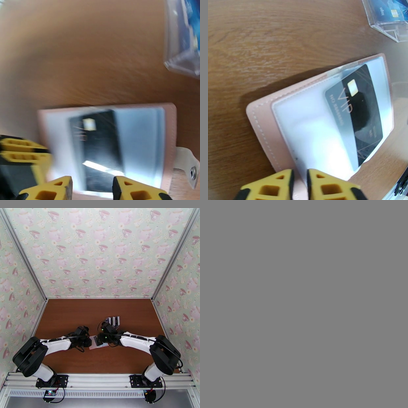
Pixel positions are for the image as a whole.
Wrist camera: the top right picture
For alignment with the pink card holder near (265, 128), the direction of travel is left.
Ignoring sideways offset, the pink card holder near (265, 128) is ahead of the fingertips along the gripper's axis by 5 mm.
